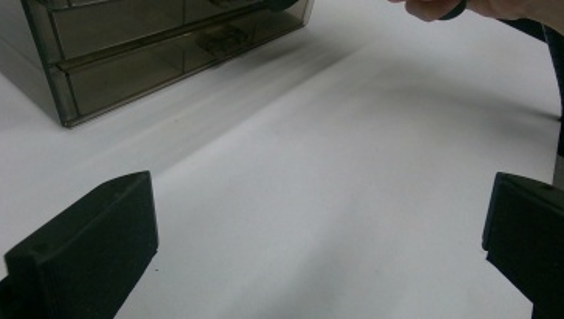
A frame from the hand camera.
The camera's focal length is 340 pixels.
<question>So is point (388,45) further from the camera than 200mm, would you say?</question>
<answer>yes</answer>
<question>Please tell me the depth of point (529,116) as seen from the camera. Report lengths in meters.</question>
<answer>0.320m</answer>
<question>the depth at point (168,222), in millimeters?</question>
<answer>163mm</answer>
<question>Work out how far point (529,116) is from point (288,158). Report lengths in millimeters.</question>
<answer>264mm</answer>
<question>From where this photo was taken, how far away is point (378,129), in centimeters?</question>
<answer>25.0cm</answer>
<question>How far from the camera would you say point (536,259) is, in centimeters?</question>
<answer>6.9cm</answer>
